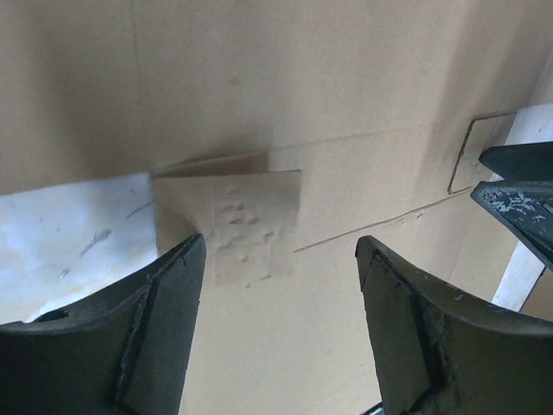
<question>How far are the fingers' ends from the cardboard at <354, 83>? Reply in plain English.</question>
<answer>The gap between the jaw tips and the cardboard at <354, 83> is about 80 mm.</answer>
